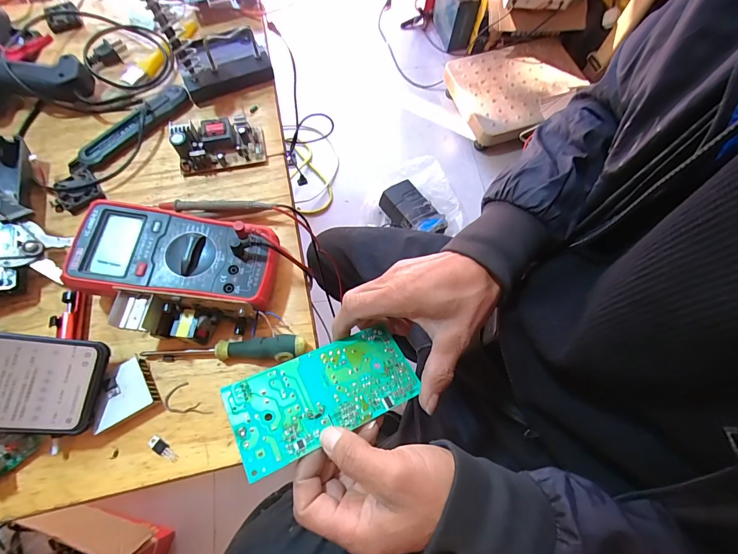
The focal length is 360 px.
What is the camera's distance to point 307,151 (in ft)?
3.506

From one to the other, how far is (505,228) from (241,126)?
320 millimetres

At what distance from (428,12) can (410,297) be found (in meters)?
1.436

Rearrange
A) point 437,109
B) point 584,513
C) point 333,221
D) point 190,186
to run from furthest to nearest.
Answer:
1. point 437,109
2. point 333,221
3. point 190,186
4. point 584,513

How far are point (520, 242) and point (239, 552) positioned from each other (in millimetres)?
392

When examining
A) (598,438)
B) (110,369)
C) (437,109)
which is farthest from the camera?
(437,109)

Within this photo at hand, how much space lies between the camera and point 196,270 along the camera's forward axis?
34.1 cm

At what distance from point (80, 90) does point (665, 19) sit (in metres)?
0.583

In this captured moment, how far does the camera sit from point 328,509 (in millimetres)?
240

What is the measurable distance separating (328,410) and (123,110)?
44.2cm

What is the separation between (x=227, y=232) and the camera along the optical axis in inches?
14.11

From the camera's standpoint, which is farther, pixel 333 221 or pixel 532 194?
pixel 333 221

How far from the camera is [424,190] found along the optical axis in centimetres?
103.8

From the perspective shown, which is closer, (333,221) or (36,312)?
(36,312)

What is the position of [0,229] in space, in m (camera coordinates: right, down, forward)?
(-0.386, -0.050, 0.377)

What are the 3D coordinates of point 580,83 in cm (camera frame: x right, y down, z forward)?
(63.5, -58.1, 107.7)

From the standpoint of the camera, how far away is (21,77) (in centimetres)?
40.7

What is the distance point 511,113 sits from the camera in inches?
42.20

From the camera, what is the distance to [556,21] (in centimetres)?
110.1

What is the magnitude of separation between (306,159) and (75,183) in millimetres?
735

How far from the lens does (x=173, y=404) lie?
0.337m

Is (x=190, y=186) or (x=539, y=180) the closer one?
(x=539, y=180)

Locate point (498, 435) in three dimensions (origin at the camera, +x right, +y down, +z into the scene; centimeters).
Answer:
(15.0, 18.3, 41.5)
